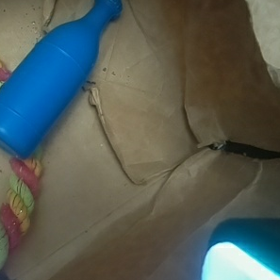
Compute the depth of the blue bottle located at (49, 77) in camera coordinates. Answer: I'd estimate 5.4 in.
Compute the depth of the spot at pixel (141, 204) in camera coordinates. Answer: I'd estimate 7.7 in.
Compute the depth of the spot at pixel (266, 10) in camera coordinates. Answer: I'd estimate 3.7 in.
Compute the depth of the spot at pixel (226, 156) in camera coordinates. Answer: I'd estimate 7.1 in.
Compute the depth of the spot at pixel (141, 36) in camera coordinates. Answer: I'd estimate 7.5 in.
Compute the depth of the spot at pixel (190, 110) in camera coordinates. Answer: I'd estimate 7.7 in.
